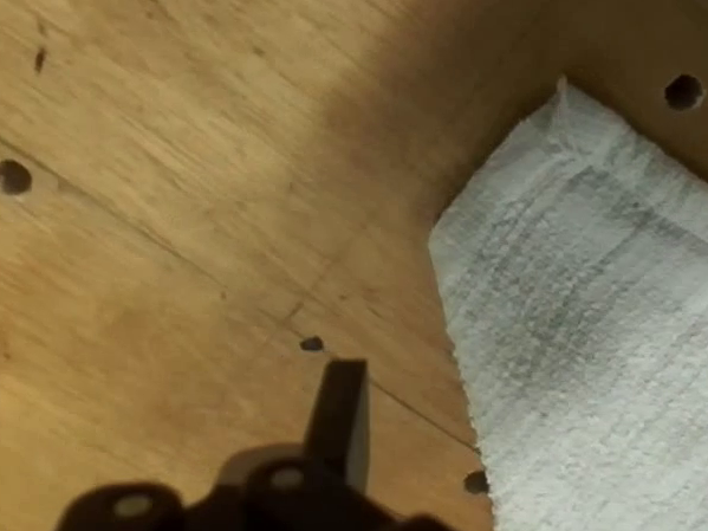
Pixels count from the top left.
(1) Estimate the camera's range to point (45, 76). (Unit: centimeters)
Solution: 22.7
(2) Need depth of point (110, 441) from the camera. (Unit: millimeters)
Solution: 276
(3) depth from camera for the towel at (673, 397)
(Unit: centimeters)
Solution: 24.6
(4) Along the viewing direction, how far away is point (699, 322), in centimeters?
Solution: 23.6
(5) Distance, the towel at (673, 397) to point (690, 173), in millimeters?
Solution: 70
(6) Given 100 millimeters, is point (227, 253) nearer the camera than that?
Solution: No
